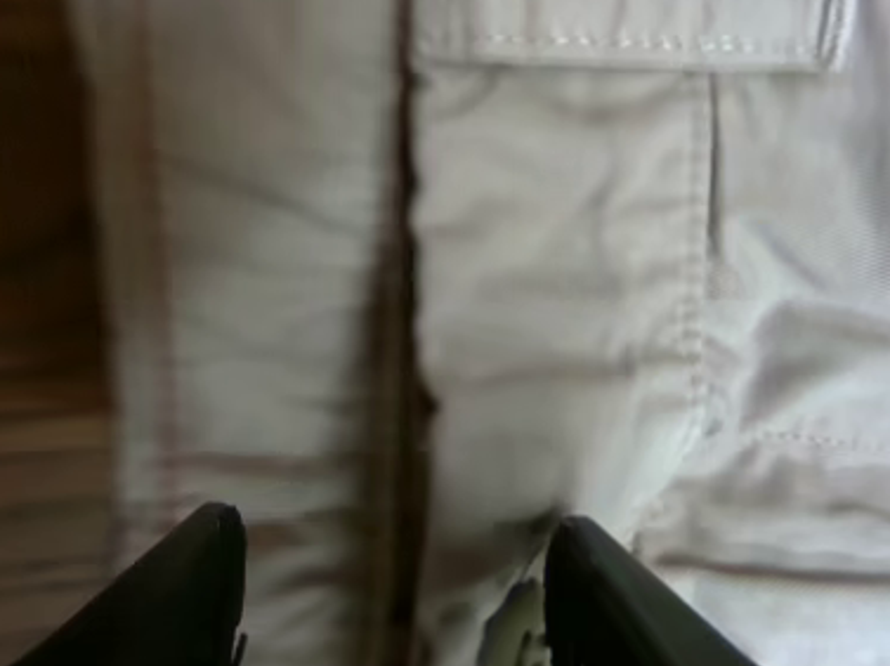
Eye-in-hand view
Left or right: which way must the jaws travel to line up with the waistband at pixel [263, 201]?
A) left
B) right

A

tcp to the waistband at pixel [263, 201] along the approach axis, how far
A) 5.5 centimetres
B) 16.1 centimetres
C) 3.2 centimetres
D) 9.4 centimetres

C

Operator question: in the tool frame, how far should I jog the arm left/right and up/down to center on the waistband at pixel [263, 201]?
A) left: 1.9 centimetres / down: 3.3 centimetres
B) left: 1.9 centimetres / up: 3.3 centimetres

B

